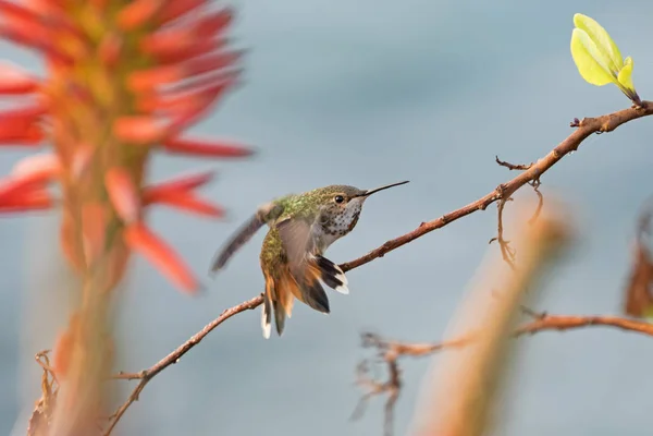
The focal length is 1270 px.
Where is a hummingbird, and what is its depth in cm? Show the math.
Position in the image: (300, 246)
Edge pixels: (261, 327), (346, 185)
Size in the image = √((346 − 261)² + (327 − 185)²) = 165 px
True size ≈ 6.5 cm
Depth = focal length × true size ÷ size in the image = 1270 × 6.5 ÷ 165 = 50.0 cm
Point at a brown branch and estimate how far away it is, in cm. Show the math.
Position in the image: (515, 182)
Edge pixels: (343, 269), (652, 101)
Size in the image = √((652 − 343)² + (269 − 101)²) = 352 px
True size ≈ 11.9 cm
Depth = focal length × true size ÷ size in the image = 1270 × 11.9 ÷ 352 = 42.9 cm
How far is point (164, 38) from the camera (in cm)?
27.0
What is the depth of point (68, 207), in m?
0.270
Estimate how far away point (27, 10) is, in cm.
27.4
